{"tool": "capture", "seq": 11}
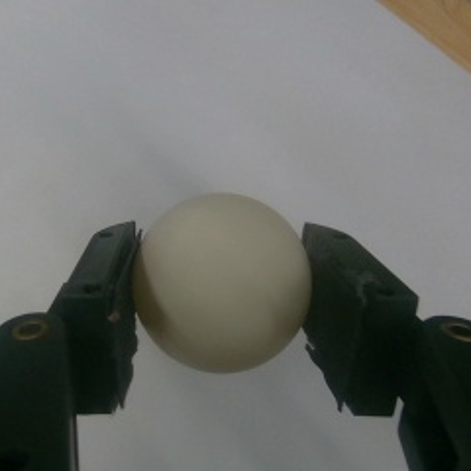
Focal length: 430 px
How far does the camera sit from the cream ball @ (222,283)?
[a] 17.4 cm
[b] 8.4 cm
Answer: b
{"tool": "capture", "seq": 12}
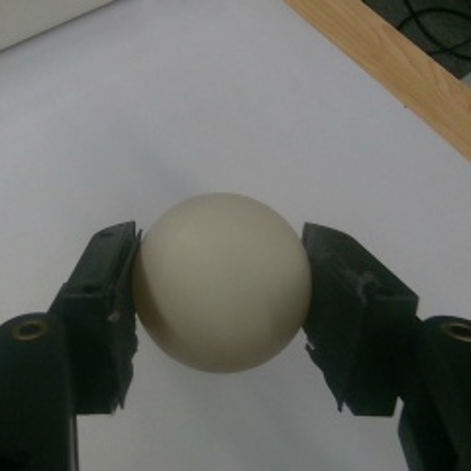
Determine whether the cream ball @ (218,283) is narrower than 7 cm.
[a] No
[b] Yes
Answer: b
